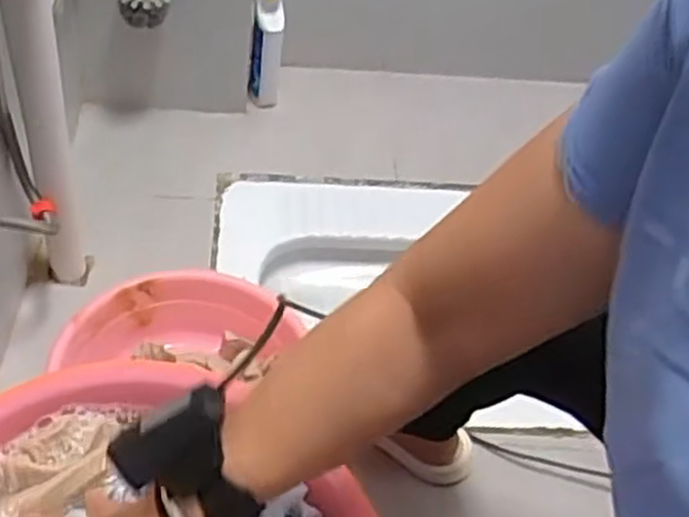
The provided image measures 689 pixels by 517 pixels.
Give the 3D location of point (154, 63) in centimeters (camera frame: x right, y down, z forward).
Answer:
(-32.8, -33.9, 133.3)

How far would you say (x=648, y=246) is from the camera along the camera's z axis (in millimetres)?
316

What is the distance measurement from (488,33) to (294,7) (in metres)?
0.462

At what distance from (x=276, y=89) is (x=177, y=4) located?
220 mm

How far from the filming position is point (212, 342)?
1.000 meters

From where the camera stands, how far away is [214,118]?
1.301 m

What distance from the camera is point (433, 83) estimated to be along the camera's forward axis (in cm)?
147.1

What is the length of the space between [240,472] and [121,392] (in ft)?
0.626

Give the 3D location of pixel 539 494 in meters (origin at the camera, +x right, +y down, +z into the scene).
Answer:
(0.212, 0.263, 0.945)

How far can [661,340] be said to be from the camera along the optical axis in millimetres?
294

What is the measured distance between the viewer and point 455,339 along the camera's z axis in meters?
0.418

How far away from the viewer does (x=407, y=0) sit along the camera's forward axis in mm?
1526

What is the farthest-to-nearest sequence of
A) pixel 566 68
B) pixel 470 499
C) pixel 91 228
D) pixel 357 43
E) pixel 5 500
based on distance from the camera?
pixel 566 68
pixel 357 43
pixel 91 228
pixel 470 499
pixel 5 500

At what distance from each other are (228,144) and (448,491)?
665 mm

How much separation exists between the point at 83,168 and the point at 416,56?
78.7 centimetres

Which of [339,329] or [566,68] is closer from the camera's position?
[339,329]

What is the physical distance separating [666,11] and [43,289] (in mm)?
884

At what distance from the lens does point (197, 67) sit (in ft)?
4.568

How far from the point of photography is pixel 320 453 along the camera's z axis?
45.1 cm

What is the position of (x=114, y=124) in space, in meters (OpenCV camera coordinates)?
(-0.363, -0.212, 1.212)

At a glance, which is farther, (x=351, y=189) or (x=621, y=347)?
(x=351, y=189)

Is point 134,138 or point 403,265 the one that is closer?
point 403,265

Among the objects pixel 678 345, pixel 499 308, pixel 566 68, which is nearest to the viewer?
pixel 678 345
